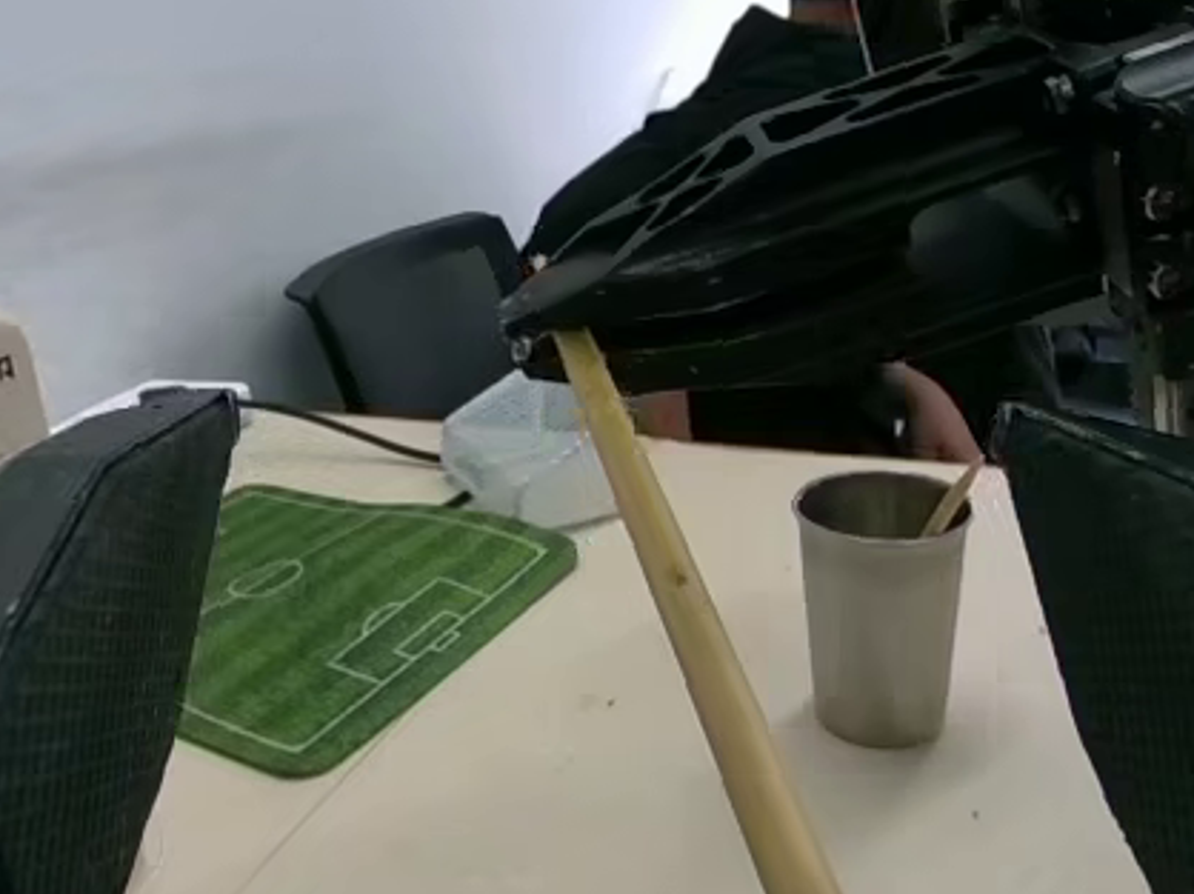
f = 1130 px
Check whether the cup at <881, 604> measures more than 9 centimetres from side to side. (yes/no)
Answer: No.
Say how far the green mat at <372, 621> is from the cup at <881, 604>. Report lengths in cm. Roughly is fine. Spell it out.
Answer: Twenty-three centimetres.
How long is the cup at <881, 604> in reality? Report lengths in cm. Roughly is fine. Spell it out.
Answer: Ten centimetres.
